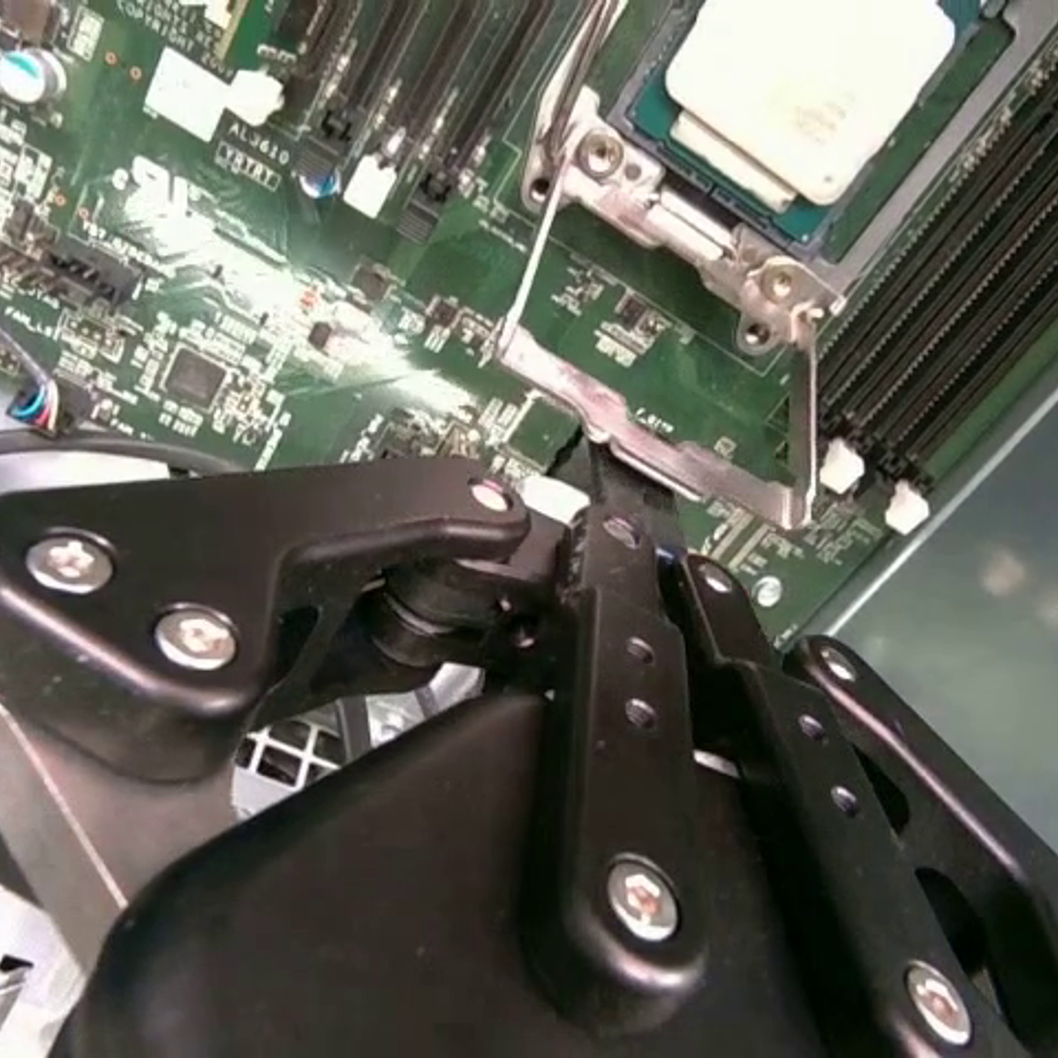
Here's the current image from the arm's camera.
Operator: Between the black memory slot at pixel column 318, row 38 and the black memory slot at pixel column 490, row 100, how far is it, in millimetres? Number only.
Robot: 32
